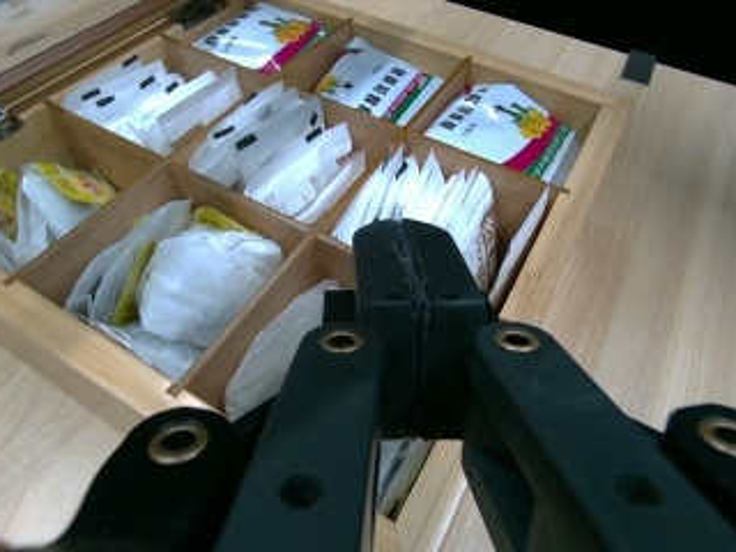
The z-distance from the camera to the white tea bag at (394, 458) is 0.15 m.
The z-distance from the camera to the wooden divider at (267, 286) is 0.16 m.
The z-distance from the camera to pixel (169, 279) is 0.17 m.
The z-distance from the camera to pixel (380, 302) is 0.09 m.
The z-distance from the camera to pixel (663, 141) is 0.34 m.
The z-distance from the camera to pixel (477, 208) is 0.20 m.
